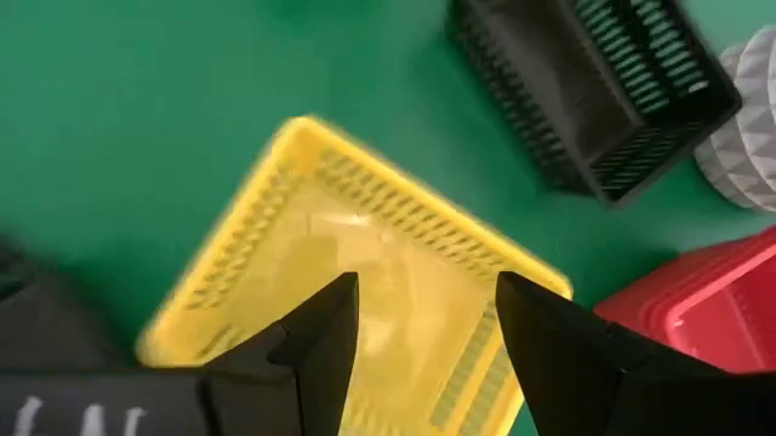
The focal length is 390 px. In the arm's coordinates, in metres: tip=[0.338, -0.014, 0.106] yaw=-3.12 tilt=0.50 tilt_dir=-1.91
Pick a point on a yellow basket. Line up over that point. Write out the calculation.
Yellow basket: at (394, 291)
Where the gripper would land: (373, 274)
Offset right in the image: about 0.012 m
Offset up in the image: about -0.009 m
Image right, in the arm's axes = (cos(yaw), sin(yaw)) = (cos(-3.12), sin(-3.12)) = (-1.000, -0.022)
Image up, in the arm's axes = (-sin(yaw), cos(yaw)) = (0.022, -1.000)
Move = offset right * image right + offset up * image up = 0.012 * (-1.000, -0.022) + (-0.009) * (0.022, -1.000) = (-0.012, 0.009) m
Goal = tip + move = (0.338, -0.014) + (-0.012, 0.009) = (0.326, -0.005) m
Distance to move = sqrt((-0.012)^2 + 0.009^2) = 0.015 m
Already lined up (within 0.02 m)? 0.015 < 0.02, so yes
